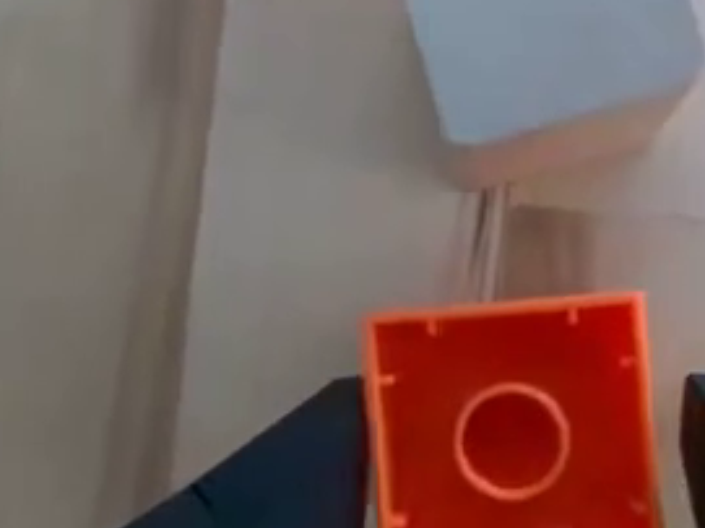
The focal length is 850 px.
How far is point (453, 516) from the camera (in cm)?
9.6
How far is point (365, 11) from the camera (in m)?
0.12
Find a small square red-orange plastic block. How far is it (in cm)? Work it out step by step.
Pixel: (505, 383)
Endpoints: (376, 457), (651, 433)
Size in pixels = sqrt((651 - 376)^2 + (457 - 433)^2) = 276 px
Actual size: about 3.1 cm
Depth = focal length * actual size / size in pixels = 850 * 3.1 / 276 = 9.5 cm
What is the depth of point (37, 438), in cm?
11.7
